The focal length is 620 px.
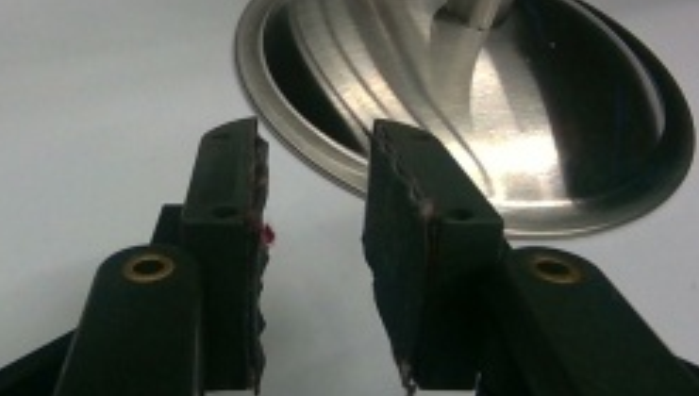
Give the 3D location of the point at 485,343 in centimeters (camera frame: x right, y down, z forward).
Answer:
(1.6, 1.7, 7.8)

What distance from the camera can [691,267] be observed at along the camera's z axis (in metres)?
0.17

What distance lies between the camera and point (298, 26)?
199mm

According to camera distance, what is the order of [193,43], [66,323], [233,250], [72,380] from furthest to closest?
[193,43], [66,323], [233,250], [72,380]

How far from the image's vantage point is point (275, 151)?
0.553 feet

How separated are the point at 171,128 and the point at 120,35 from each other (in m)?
0.05

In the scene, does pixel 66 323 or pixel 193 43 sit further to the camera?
pixel 193 43

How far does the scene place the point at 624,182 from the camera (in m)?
0.18

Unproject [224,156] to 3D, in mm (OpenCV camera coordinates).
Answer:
(-19, -6, 90)

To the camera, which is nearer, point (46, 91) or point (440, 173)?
point (440, 173)

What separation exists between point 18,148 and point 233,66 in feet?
0.23

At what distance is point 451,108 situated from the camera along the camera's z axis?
0.18 m

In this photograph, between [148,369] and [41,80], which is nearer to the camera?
[148,369]

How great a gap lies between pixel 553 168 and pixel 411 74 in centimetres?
4.8

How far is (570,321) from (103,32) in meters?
0.17

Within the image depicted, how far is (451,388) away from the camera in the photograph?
0.281 feet

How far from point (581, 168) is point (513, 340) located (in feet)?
0.40

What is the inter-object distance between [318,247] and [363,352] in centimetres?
2.8

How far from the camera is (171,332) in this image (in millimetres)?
61

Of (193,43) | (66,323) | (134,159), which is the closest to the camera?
(66,323)

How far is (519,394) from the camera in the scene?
0.07 metres

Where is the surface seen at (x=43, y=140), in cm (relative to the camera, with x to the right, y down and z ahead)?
(-8.3, -1.5, 15.6)

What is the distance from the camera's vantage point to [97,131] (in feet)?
0.53
